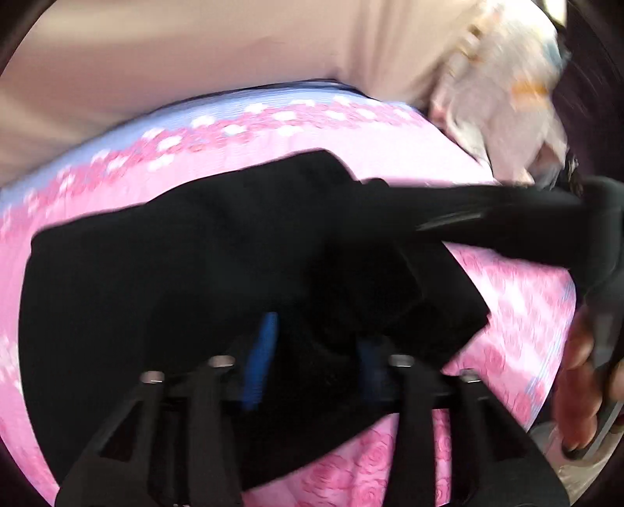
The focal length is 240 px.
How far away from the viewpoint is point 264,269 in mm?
143

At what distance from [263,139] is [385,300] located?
0.265 meters

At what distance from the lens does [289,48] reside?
1.013ft

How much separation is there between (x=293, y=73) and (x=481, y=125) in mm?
454

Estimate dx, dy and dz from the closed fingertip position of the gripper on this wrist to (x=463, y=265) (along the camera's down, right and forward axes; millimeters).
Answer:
(-23, 148, 67)

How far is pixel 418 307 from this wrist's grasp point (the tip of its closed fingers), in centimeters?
7.4

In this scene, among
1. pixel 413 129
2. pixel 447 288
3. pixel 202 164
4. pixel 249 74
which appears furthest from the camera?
pixel 413 129

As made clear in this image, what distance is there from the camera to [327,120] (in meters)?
0.361

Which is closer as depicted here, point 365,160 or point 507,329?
point 507,329

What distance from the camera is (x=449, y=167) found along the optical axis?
34.3 cm

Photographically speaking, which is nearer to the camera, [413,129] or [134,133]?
[134,133]

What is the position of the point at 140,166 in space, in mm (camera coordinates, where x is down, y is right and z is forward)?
(-114, -221, 240)

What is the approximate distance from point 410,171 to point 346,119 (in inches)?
6.52

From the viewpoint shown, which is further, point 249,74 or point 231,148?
point 249,74

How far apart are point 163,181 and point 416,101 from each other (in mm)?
638

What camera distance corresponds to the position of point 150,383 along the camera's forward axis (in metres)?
0.061

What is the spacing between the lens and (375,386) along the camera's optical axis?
0.067 m

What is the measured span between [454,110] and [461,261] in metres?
0.469

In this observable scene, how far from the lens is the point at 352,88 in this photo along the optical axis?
0.483m

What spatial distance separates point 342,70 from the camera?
419 millimetres

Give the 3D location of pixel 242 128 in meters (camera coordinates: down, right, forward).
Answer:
(-0.187, -0.102, 0.315)

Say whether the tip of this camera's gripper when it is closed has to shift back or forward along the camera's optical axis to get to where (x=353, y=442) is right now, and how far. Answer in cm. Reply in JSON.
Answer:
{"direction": "back", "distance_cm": 2.0}

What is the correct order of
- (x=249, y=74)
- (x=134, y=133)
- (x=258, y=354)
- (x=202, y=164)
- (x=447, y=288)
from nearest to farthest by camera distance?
1. (x=258, y=354)
2. (x=447, y=288)
3. (x=202, y=164)
4. (x=134, y=133)
5. (x=249, y=74)

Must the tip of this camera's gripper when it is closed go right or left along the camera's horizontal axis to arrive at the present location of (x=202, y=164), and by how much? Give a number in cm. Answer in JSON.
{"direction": "left", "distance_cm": 12.9}

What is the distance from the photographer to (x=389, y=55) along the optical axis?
14.72 inches

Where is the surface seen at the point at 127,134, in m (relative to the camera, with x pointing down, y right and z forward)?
(-0.207, -0.319, 0.288)

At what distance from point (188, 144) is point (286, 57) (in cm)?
24.6
